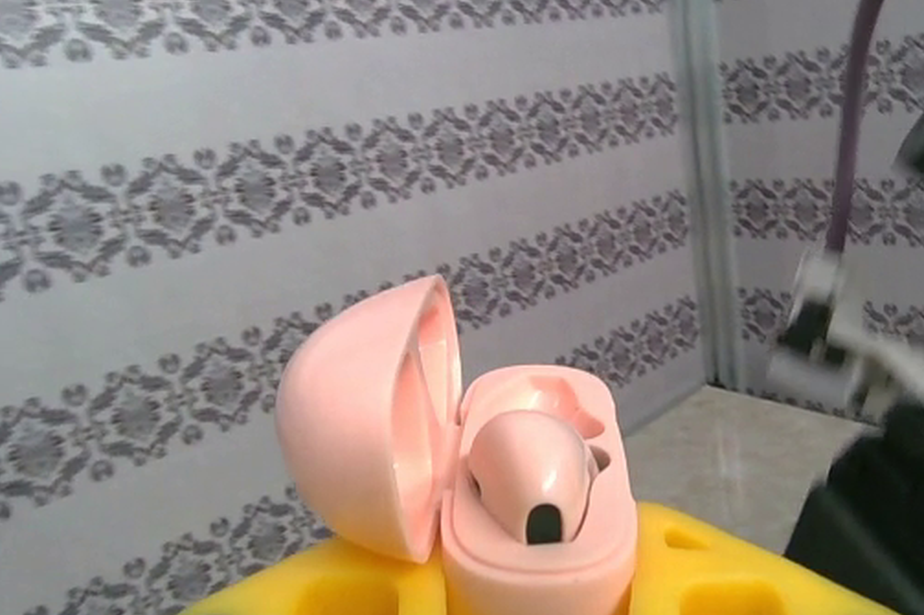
Find the depth of the pale pink charging case. Report lengths in mm. Reply in plain English.
Answer:
Looking through the camera, the pale pink charging case is about 66 millimetres away.
Measure the width of the tiny pale-pink stemmed earbud from the image. Report lengths in mm. Reply in plain English.
Answer:
The tiny pale-pink stemmed earbud is roughly 13 millimetres across.
The tiny pale-pink stemmed earbud — depth? Report lengths in mm. Reply in plain English.
Answer:
The distance from the camera to the tiny pale-pink stemmed earbud comes out to 71 millimetres.
